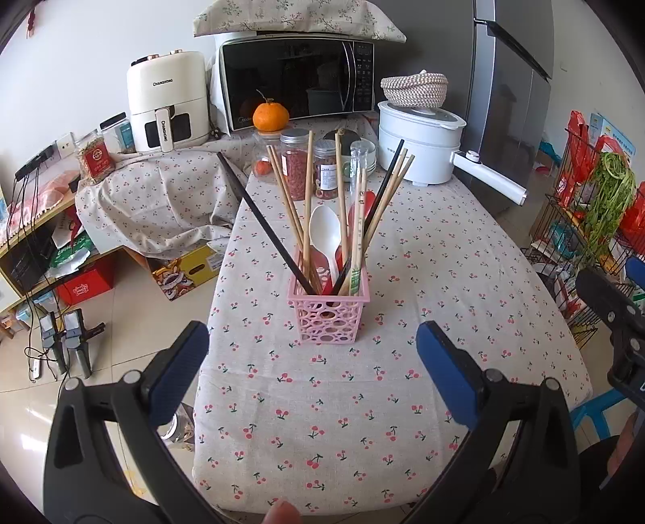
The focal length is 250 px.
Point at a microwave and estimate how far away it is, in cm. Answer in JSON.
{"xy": [319, 75], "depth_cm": 55.0}
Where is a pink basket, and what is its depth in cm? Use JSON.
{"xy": [325, 319], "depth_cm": 25.2}
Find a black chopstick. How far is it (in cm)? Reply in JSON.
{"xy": [296, 270], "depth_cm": 24.0}
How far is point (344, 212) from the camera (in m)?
0.25
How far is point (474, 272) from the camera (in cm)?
36.0
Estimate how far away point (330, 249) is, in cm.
26.7
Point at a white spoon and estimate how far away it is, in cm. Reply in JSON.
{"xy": [323, 222], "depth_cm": 25.7}
